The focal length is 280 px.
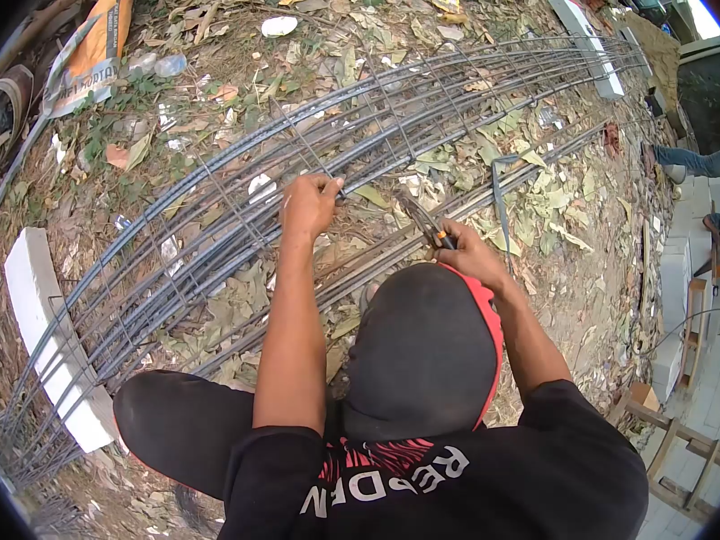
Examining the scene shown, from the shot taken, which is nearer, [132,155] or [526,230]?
[132,155]

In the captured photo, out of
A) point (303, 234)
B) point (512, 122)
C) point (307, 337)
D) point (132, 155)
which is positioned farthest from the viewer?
point (512, 122)

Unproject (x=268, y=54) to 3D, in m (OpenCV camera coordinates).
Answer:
(-0.228, -0.526, 0.497)

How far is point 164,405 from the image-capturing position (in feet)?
0.663

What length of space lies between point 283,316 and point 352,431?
0.156m

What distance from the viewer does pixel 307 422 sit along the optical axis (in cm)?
26.8

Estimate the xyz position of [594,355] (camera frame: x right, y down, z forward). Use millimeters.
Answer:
(975, 362, 807)

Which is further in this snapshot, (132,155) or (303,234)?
(132,155)

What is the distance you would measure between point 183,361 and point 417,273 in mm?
571

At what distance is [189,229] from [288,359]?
0.398 m

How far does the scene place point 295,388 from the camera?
0.925 ft

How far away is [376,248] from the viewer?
0.584m

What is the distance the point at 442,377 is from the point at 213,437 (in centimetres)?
22.3

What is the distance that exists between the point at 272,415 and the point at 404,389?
0.565 ft

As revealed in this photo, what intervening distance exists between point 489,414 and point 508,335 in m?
0.446

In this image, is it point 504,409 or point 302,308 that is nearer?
point 302,308

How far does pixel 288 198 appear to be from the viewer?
387 millimetres

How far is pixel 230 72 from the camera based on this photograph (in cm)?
48.7

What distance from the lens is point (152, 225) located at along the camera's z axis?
1.553ft

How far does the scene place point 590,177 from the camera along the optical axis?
2.394 feet

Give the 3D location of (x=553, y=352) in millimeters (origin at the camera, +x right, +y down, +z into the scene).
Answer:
(283, 123, 322)

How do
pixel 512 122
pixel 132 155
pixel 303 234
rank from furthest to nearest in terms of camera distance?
pixel 512 122
pixel 132 155
pixel 303 234

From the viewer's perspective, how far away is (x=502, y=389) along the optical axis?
0.657 m
